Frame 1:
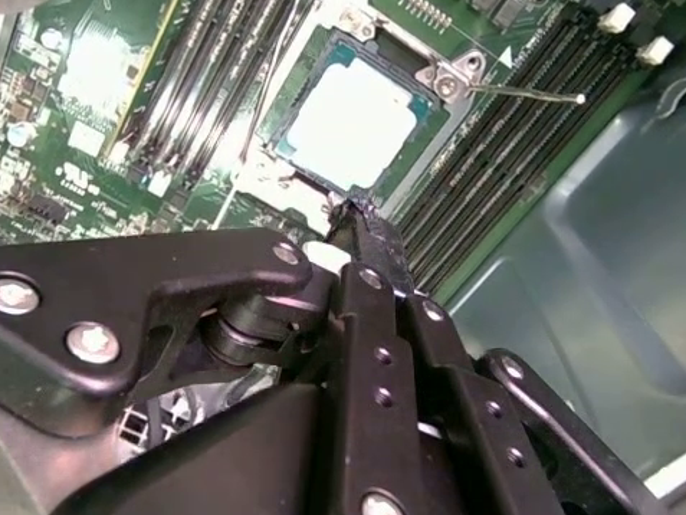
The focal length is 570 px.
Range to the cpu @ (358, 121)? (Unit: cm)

23.8

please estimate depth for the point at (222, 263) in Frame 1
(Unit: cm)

10.2

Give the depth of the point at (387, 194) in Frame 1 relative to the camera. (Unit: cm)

26.1

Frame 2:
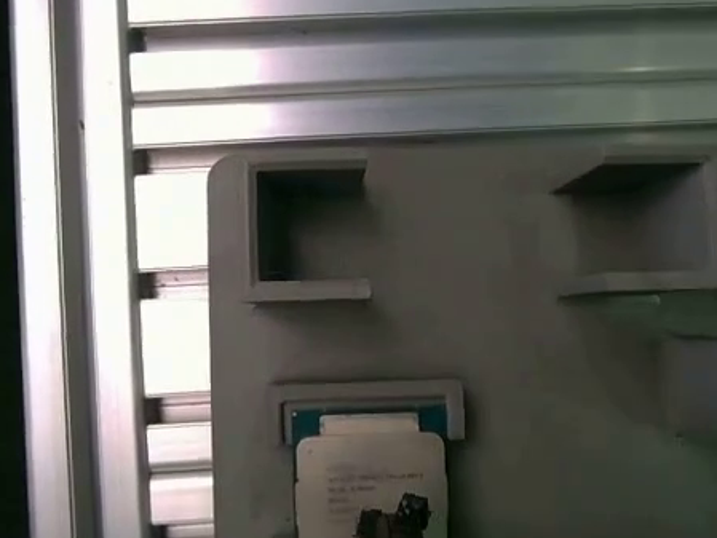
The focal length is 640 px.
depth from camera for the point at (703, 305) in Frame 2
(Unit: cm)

20.3

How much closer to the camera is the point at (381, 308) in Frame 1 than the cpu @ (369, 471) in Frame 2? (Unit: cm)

6.4

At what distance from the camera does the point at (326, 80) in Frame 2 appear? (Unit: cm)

20.8

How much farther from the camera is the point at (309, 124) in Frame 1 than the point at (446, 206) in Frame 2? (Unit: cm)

3.7

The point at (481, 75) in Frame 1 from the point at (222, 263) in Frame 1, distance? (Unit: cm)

17.2

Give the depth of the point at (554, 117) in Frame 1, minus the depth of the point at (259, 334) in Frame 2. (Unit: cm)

4.8

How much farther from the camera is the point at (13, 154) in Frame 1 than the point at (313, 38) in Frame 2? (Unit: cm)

4.3

